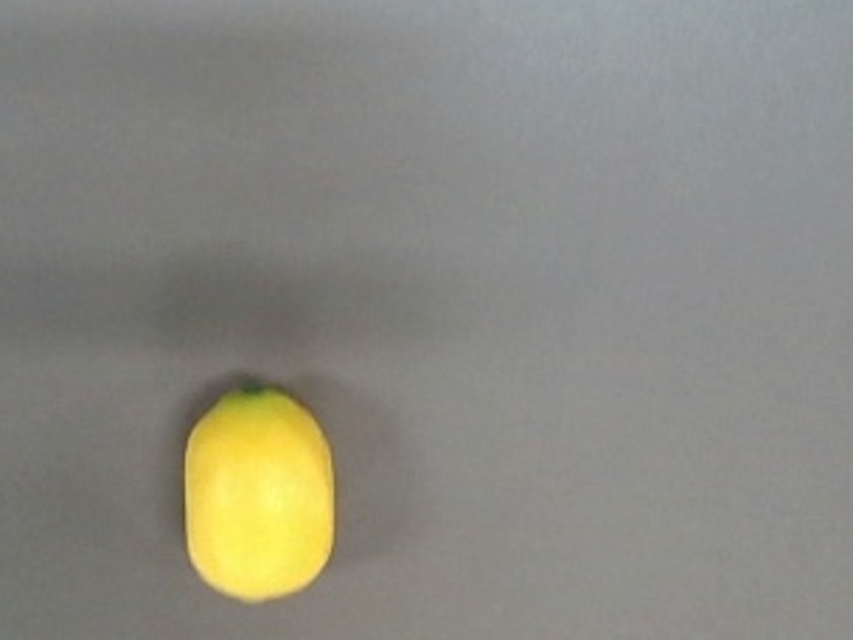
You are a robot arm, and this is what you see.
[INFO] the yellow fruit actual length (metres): 0.085
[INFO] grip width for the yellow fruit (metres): 0.056
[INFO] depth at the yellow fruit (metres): 0.413
